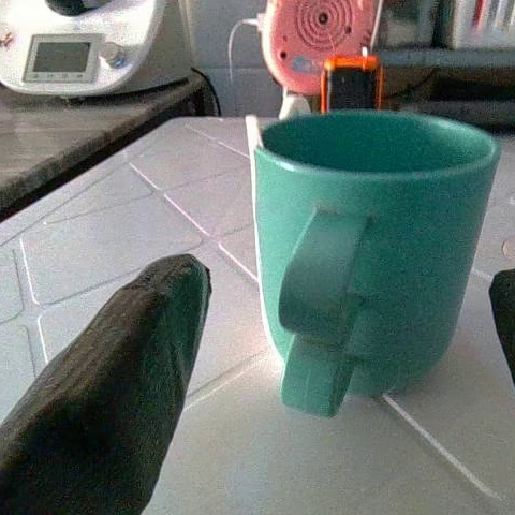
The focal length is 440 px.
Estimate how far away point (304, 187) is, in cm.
12.1
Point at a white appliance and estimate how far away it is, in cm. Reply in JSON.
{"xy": [50, 47], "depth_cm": 68.4}
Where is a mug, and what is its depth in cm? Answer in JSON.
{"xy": [370, 199], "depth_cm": 11.3}
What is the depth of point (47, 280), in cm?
24.9
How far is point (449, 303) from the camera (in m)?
0.144
